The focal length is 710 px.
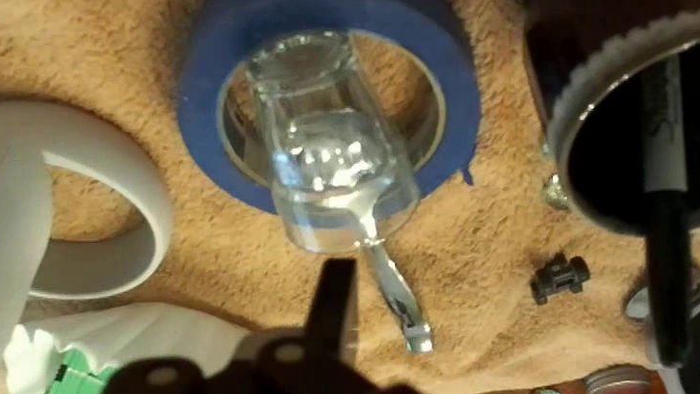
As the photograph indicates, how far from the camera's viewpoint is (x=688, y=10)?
165 millimetres

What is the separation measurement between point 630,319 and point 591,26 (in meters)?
0.254

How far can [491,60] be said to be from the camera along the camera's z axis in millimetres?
260

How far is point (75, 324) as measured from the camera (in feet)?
1.089

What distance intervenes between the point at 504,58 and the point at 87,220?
7.67 inches

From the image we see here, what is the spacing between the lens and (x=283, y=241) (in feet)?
1.109

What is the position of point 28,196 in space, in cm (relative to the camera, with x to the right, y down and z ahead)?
(-11.3, 0.0, 26.0)

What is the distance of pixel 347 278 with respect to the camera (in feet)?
0.473

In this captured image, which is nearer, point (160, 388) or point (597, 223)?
point (160, 388)

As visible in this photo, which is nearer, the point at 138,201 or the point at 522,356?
the point at 138,201

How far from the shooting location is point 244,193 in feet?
0.913

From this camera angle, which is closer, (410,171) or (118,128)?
(410,171)

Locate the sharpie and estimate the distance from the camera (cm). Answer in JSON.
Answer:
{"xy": [666, 247], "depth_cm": 19.3}

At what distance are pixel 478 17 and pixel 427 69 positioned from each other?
0.029 m

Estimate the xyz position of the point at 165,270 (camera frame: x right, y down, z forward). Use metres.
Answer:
(-0.088, 0.035, 0.348)

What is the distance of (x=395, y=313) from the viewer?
347mm

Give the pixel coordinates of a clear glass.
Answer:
(340, 161)

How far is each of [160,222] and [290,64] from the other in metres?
0.105

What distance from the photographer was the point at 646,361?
414mm
